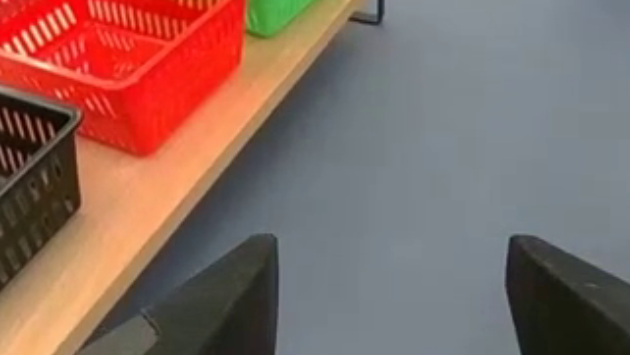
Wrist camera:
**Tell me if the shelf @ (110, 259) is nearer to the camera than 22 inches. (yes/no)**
yes

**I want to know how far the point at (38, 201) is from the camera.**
10.6 inches

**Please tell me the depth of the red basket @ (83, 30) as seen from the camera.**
16.5 inches

